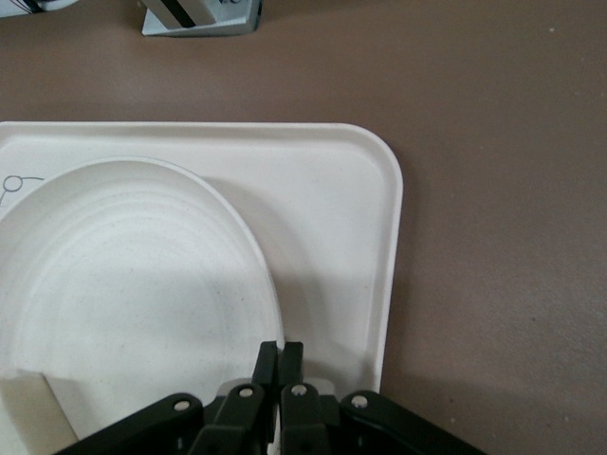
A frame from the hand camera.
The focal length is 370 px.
### Which is closer to the camera if you compare pixel x=393, y=346 and pixel x=359, y=415?
Closer: pixel x=359, y=415

### What's the range from the camera to the plate at pixel x=123, y=283?
Roughly 20.0 centimeters from the viewpoint.

### I'd like the distance from the camera to the tray at pixel x=333, y=191.
18.8 centimeters from the camera.

### Quick one: depth of pixel x=233, y=269?
Roughly 18.2 centimeters.

### What's the distance to pixel x=336, y=193 from the camera position?
18.8 centimeters, roughly.

### Depth of pixel x=313, y=316 from the viewer?
Estimated at 17.6 centimeters.

